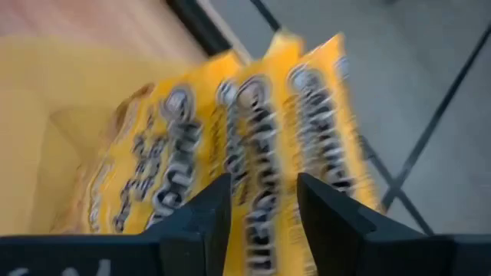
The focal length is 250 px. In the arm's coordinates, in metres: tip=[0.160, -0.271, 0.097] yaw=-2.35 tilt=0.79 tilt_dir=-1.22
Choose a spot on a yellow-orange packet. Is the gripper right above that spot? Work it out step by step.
Yellow-orange packet: at (265, 172)
Spot straight below the gripper: (265, 182)
Error right in the picture ≈ 0.000 m
Error up in the picture ≈ 0.004 m
Picture right, in the arm's axes = (cos(yaw), sin(yaw)) = (cos(-2.35), sin(-2.35)) = (-0.703, -0.711)
Picture up, in the arm's axes = (-sin(yaw), cos(yaw)) = (0.711, -0.703)
Move = error right × picture right + error up × picture up = 0.000 × (-0.703, -0.711) + 0.004 × (0.711, -0.703) = (0.003, -0.003) m
New position = tip + move = (0.160, -0.271) + (0.003, -0.003) = (0.163, -0.274) m
Length of the move = √(0.003² + (-0.003)²) = 0.004 m
Lined up (within 0.02 m)? 0.004 < 0.02, so yes
